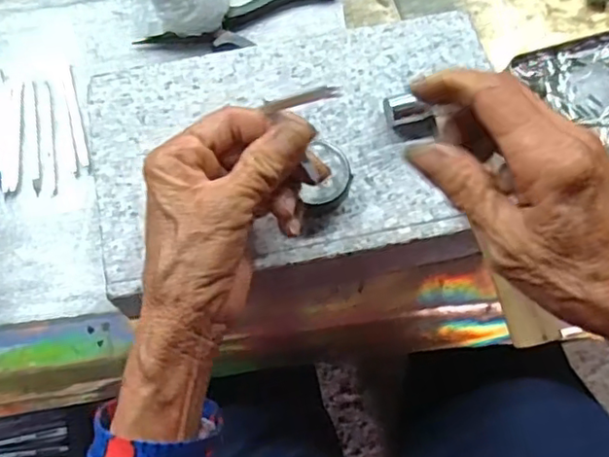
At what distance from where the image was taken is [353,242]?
0.338 meters

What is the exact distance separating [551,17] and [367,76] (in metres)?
0.205

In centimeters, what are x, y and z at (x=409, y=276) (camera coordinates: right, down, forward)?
(7.0, 3.2, 42.0)

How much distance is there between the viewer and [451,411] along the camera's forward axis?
0.499 meters

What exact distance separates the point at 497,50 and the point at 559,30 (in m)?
0.058

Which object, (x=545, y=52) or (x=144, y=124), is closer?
(x=144, y=124)

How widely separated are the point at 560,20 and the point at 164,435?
424 mm

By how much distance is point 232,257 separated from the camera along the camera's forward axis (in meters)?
0.261

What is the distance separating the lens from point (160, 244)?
10.25 inches

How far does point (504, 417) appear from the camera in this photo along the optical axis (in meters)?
0.469

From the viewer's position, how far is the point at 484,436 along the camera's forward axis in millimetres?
458

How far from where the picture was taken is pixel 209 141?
0.278m

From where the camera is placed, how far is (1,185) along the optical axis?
41.4 centimetres

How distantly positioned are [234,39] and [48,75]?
0.145 metres

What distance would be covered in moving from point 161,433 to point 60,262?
0.186 meters

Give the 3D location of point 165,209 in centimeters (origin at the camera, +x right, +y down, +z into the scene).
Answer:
(-6.1, -0.8, 26.2)

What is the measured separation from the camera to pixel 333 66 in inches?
14.60

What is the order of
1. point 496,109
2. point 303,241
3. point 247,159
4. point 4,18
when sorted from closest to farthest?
point 496,109, point 247,159, point 303,241, point 4,18

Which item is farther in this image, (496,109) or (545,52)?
(545,52)

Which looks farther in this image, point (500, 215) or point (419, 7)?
point (419, 7)

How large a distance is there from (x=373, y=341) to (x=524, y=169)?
0.281 meters

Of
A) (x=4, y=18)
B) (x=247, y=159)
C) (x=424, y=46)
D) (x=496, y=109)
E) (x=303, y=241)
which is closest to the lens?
(x=496, y=109)

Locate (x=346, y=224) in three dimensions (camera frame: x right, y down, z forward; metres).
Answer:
(0.023, -0.003, 0.341)
